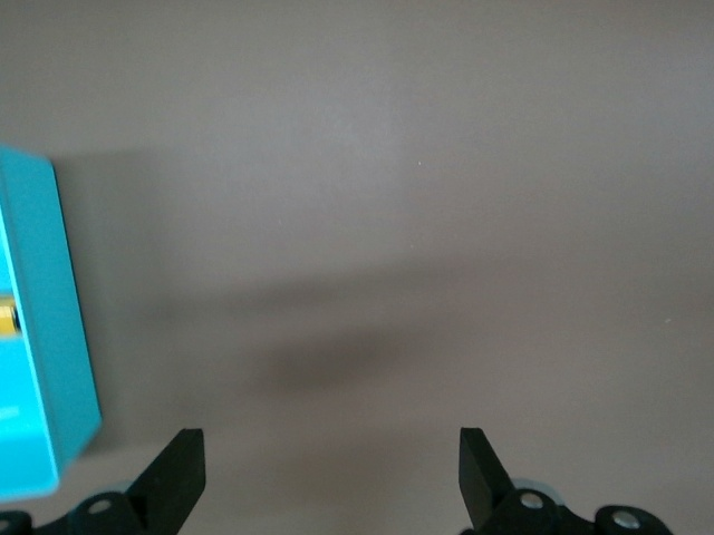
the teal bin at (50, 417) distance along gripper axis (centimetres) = 19.9
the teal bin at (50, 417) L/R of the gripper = left
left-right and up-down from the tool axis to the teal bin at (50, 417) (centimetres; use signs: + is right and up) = (-25.8, -8.1)
